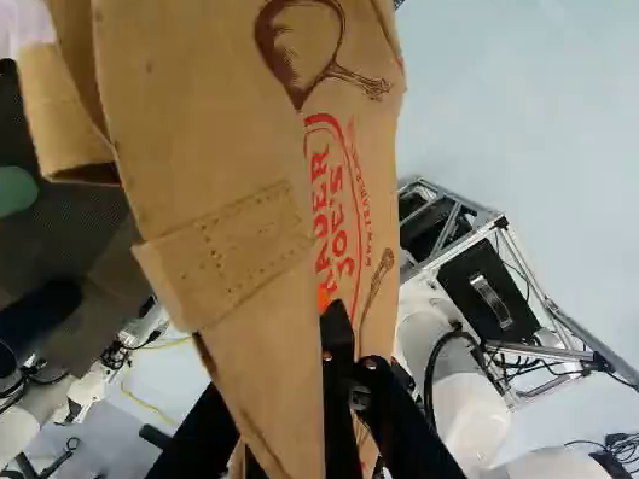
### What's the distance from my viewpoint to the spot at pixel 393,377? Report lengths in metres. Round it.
0.12 m.

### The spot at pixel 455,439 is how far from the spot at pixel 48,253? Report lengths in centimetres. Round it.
About 74 cm.

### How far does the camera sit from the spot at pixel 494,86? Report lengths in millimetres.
It's 1018 mm away.

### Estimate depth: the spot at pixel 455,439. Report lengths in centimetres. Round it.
It's 42 cm away.

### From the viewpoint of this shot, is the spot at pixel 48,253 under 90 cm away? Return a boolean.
true

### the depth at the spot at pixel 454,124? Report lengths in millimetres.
1057 mm or so.

